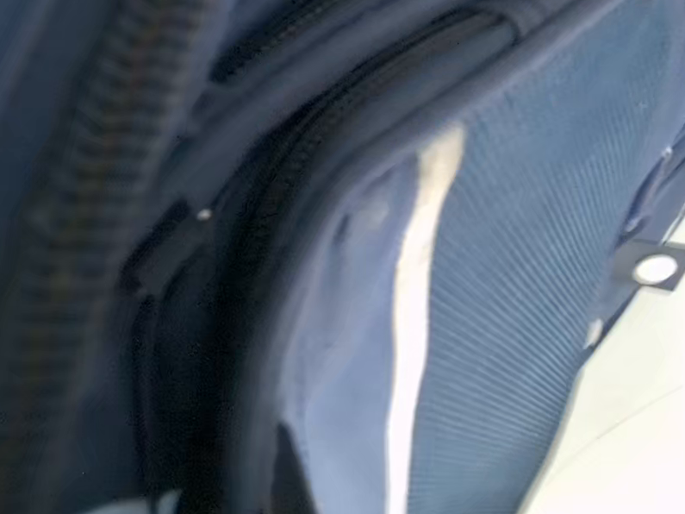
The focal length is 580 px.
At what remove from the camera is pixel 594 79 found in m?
0.119

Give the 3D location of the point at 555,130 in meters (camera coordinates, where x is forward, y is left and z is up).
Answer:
(0.122, -0.041, 0.024)

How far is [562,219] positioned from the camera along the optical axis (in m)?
0.151

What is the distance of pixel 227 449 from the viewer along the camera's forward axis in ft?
0.278

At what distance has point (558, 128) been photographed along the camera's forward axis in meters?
0.123

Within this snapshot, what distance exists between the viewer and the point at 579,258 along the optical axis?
0.169 m

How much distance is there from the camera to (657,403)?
27.24 inches

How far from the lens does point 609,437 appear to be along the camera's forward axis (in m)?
0.711

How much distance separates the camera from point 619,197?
0.539ft

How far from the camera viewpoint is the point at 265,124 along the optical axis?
7.9 centimetres

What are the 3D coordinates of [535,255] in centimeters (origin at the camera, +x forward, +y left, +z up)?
(15.3, -4.5, 0.2)
